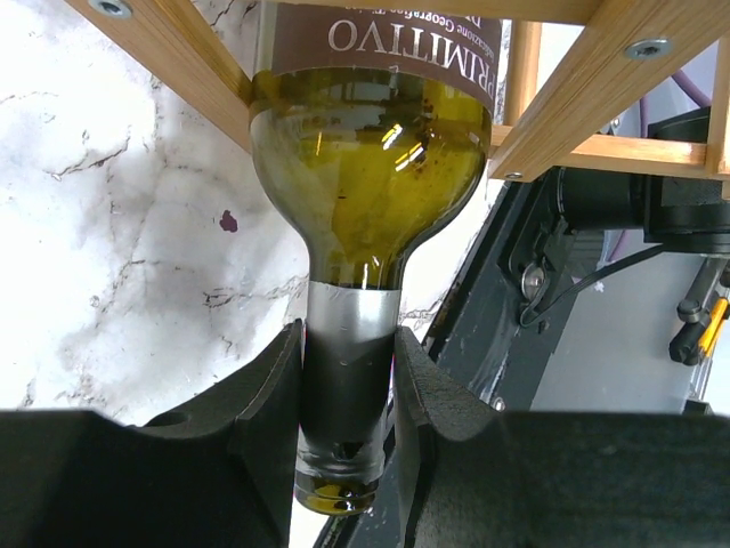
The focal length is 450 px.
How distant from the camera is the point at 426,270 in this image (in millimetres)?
278

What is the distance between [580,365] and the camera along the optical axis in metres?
0.420

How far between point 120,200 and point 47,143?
0.093ft

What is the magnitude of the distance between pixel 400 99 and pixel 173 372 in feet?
0.471

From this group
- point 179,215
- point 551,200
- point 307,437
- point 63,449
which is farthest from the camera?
point 551,200

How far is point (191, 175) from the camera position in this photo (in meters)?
0.184

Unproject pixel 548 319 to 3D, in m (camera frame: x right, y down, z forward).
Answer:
(0.150, 0.033, 0.372)

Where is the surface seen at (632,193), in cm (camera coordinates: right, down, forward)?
(18.5, -6.0, 31.1)

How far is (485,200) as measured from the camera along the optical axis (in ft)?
1.023

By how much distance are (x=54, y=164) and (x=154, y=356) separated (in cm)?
7.9

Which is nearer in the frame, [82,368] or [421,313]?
[82,368]

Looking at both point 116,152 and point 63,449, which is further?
point 116,152

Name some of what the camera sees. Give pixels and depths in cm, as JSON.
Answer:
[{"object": "wine bottle", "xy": [365, 161], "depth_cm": 10.9}, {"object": "wine rack", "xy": [171, 51], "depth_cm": 10.0}]

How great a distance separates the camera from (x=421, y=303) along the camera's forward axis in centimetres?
27.7

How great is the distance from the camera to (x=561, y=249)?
36.9 cm

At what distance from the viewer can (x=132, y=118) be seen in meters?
0.169

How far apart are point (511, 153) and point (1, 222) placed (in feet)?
0.568

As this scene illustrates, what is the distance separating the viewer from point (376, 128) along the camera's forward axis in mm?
106
